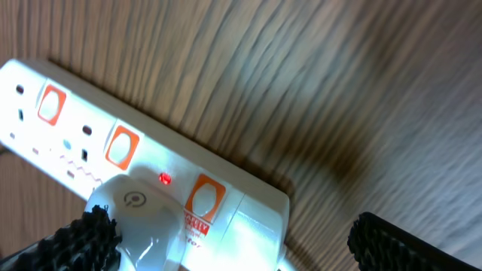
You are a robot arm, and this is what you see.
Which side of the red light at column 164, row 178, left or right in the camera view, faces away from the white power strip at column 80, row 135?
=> Right.
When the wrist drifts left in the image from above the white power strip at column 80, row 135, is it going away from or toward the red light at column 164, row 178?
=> Away from.
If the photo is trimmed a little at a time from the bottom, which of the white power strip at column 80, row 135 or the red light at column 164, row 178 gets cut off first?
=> The red light.
